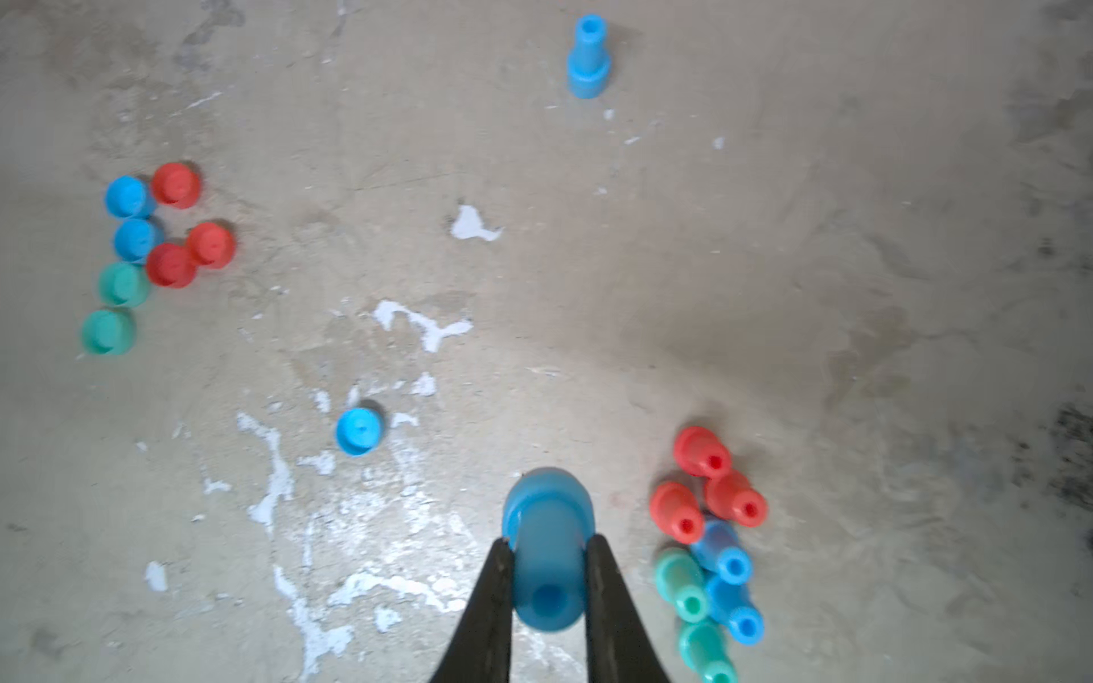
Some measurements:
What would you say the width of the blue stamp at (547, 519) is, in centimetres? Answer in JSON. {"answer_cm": 1.7}
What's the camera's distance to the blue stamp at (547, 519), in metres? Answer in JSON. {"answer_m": 0.092}
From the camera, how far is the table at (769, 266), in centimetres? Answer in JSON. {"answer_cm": 23.7}
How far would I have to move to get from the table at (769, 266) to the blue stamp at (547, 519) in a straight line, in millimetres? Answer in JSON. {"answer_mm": 216}
